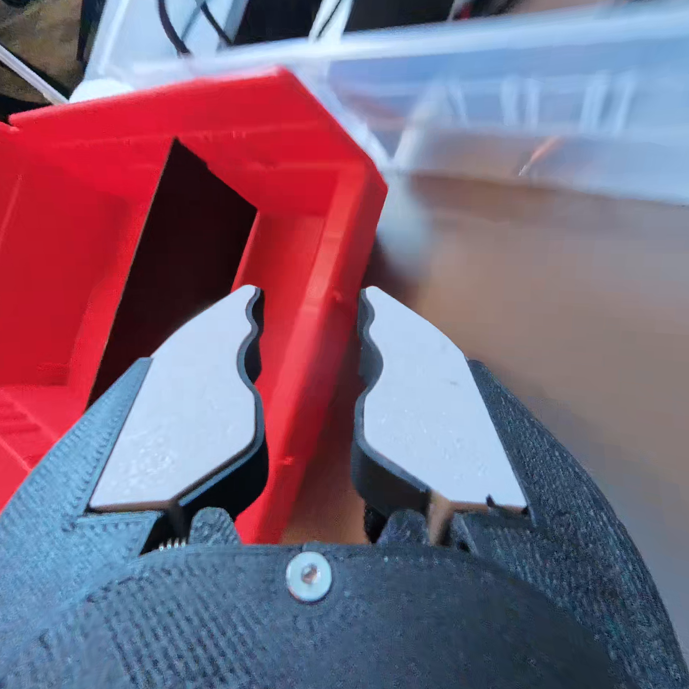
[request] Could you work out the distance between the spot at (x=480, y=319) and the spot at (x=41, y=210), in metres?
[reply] In the real scene, the spot at (x=480, y=319) and the spot at (x=41, y=210) are separated by 0.337 metres, point to point.
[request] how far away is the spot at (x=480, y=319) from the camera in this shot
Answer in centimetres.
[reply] The camera sees the spot at (x=480, y=319) at a depth of 18.8 centimetres.
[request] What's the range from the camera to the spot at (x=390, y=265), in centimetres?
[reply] The distance between the lens and the spot at (x=390, y=265) is 21.1 centimetres.
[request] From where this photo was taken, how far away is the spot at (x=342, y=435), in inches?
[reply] From where the picture was taken, the spot at (x=342, y=435) is about 8.3 inches away.
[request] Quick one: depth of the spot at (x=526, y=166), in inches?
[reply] The camera is separated from the spot at (x=526, y=166) by 6.7 inches.
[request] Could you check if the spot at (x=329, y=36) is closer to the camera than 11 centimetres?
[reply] No.
